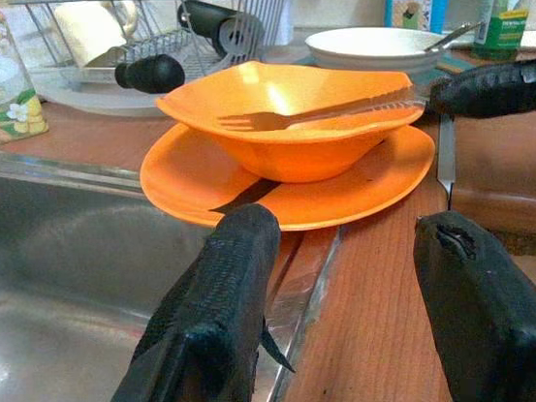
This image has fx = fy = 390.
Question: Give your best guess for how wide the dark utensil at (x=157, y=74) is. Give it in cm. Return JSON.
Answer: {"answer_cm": 4.0}

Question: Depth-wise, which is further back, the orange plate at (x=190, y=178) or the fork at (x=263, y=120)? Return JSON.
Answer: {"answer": "fork"}

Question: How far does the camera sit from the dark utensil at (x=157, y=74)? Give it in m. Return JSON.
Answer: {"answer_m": 0.422}

